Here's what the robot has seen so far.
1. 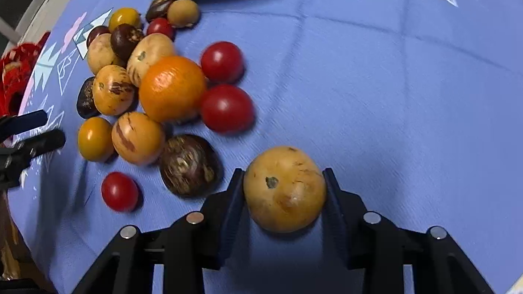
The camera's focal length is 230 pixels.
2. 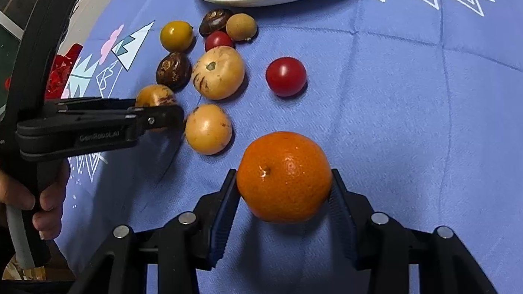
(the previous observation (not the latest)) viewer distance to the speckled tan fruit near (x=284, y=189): 3.8in
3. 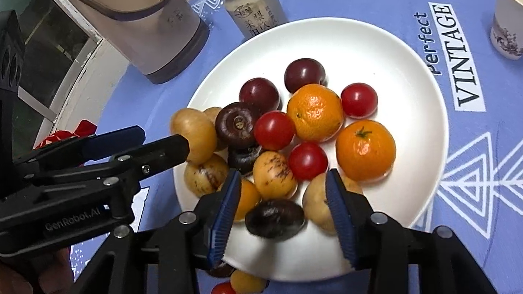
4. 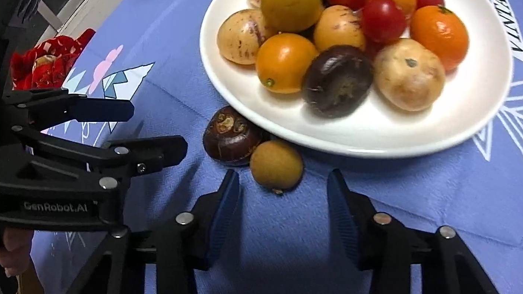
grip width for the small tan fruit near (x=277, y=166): 1.2in
